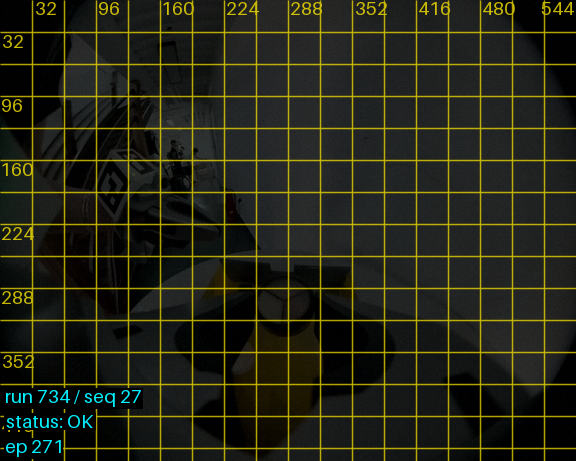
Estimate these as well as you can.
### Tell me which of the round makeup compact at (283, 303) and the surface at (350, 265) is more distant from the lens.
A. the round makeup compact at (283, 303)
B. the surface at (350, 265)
B

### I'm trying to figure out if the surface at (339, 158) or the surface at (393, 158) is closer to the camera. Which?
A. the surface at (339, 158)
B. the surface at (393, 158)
B

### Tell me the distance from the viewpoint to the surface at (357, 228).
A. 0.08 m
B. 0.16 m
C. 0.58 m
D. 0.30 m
D

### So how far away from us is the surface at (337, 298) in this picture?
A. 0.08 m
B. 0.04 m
A

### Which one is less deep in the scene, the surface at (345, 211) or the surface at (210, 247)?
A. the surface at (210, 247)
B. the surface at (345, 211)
B

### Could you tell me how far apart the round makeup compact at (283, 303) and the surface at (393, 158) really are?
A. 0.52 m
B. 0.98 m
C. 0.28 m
C

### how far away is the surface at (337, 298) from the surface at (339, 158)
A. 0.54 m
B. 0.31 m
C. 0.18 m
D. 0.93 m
B

